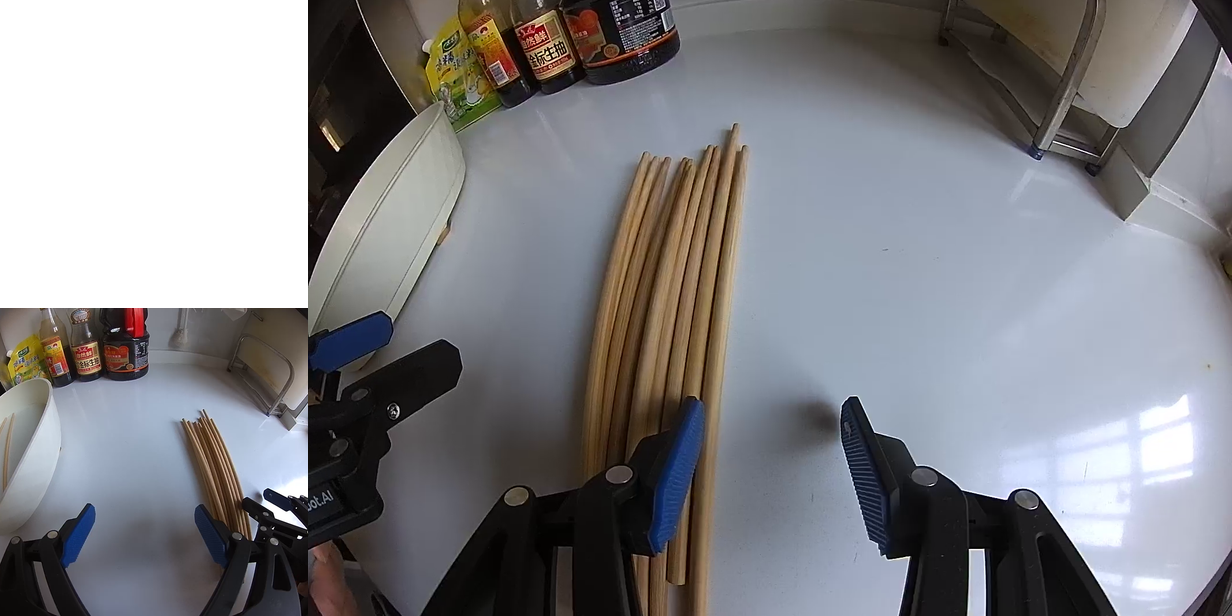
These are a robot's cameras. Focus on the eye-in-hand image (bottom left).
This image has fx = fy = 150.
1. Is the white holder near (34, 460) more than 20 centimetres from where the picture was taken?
No
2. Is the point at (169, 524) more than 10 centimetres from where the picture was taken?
Yes
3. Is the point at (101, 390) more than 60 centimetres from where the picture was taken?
No
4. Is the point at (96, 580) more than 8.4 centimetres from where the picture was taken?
Yes
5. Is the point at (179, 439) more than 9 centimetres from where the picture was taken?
Yes
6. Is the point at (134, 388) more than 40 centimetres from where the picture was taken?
No
